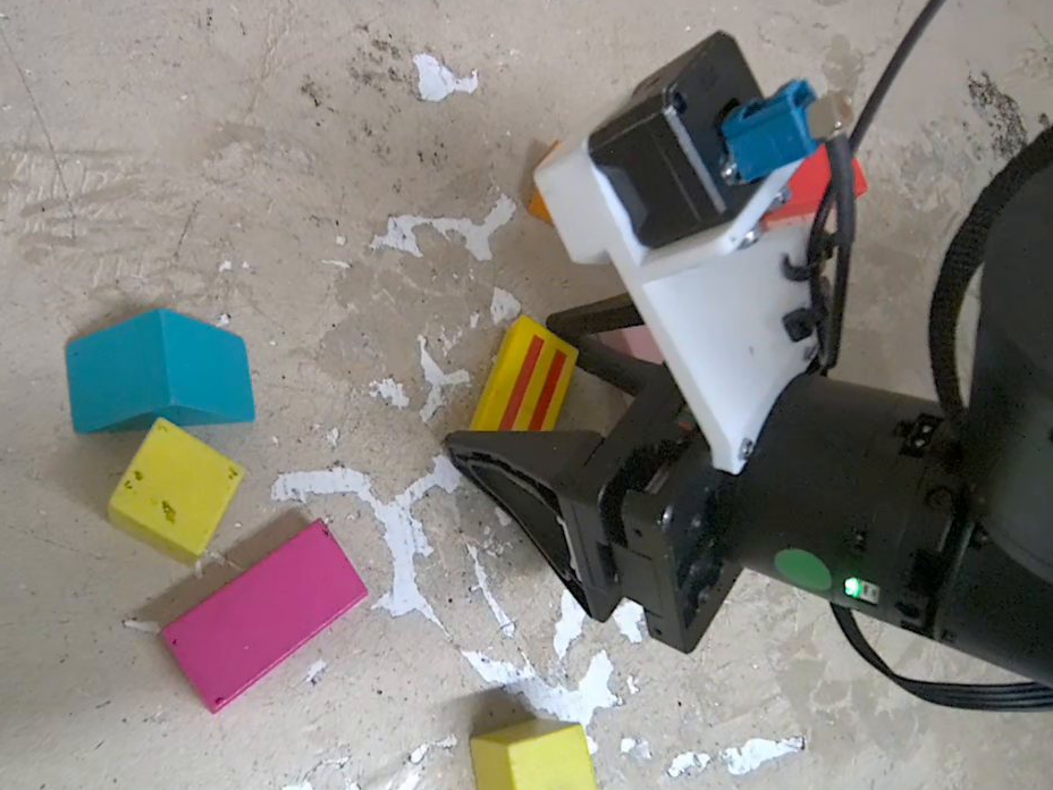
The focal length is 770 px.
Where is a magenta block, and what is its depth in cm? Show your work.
Location: (262, 613)
Endpoints: (184, 675), (344, 552)
Apparent size = √((344 - 184)² + (675 - 552)²) = 202 px
Actual size ≈ 6.0 cm
Depth = focal length × actual size / apparent size = 770 × 6.0 / 202 = 22.9 cm
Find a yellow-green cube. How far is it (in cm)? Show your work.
Location: (177, 488)
Endpoints: (147, 543), (204, 444)
Apparent size = √((204 - 147)² + (543 - 444)²) = 114 px
Actual size ≈ 3.2 cm
Depth = focal length × actual size / apparent size = 770 × 3.2 / 114 = 21.6 cm
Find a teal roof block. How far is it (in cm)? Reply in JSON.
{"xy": [160, 369], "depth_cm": 23.2}
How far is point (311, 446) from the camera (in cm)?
27.3
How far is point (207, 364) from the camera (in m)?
0.249
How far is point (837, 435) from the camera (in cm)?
20.3
